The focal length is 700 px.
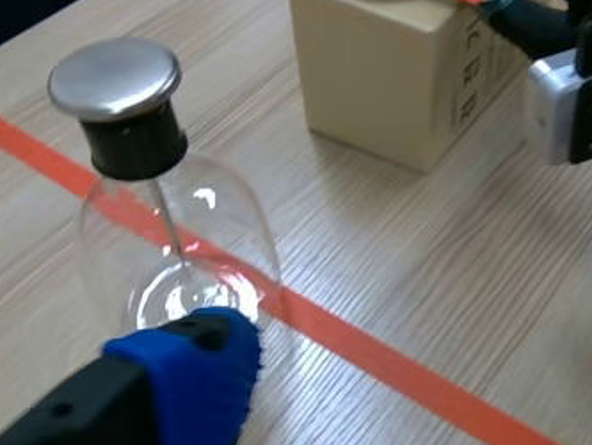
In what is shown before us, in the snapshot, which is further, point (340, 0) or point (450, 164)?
point (450, 164)

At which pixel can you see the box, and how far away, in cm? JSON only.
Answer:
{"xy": [392, 80], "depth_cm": 41.6}

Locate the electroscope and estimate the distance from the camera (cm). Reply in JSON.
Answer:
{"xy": [160, 214], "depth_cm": 31.9}

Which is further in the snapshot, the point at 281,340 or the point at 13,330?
the point at 13,330

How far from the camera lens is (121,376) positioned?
3.81 inches

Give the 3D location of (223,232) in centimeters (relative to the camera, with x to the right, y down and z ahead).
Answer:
(-3.2, 0.5, 33.1)

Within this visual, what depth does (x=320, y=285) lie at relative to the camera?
39.7 centimetres

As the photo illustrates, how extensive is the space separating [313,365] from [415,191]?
0.454 ft

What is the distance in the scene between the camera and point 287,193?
451 millimetres

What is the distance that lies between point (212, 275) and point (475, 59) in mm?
218

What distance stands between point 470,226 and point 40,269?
253 mm

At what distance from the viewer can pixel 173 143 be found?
0.304 meters

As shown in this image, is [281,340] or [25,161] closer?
[281,340]

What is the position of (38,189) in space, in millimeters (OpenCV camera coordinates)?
(-162, -19, 480)

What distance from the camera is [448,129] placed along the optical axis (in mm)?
444

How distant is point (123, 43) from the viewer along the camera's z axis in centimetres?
29.9

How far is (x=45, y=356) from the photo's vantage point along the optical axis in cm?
38.8

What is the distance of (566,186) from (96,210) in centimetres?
27.4

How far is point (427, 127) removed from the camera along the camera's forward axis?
42.1 centimetres
